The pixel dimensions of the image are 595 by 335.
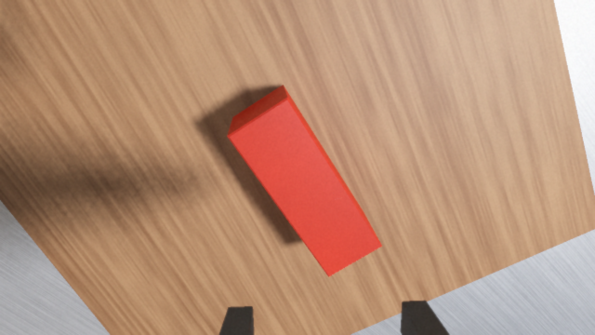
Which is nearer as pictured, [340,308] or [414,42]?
[414,42]

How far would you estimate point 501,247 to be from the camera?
0.273m

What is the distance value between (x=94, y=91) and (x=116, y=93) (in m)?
0.012

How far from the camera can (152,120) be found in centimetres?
22.5

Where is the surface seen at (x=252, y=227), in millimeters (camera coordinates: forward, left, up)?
(253, 28, -38)

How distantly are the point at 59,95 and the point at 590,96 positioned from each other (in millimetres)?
307

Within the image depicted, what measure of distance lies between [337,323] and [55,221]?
0.637 ft

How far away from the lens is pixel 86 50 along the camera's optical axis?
211 millimetres

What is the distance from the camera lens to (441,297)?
28.4cm

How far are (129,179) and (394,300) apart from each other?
19.2 cm

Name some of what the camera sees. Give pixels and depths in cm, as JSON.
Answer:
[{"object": "block", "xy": [302, 180], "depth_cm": 19.8}]

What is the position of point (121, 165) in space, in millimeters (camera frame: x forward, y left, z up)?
(232, 102, 1)

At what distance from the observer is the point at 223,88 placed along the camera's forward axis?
0.731 ft

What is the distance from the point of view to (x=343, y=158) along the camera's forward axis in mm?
243

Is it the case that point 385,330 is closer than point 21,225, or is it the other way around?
point 21,225

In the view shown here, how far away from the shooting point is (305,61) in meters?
0.222

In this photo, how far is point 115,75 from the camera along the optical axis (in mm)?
216

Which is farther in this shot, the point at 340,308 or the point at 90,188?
the point at 340,308
